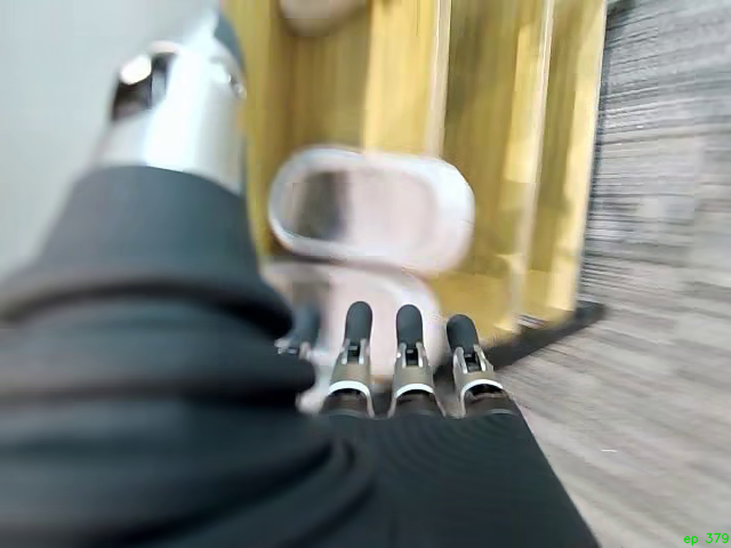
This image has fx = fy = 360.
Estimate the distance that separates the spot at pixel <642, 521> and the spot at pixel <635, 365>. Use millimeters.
228 mm
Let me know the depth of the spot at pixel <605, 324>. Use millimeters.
555 mm
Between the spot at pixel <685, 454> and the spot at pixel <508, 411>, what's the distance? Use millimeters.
624 mm
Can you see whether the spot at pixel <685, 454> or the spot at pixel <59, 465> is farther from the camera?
the spot at pixel <685, 454>
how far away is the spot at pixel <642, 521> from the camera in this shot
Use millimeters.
512 mm
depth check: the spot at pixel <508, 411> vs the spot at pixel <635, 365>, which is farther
the spot at pixel <635, 365>
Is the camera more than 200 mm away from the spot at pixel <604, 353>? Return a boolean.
true
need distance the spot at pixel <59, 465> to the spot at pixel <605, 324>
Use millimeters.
672 mm
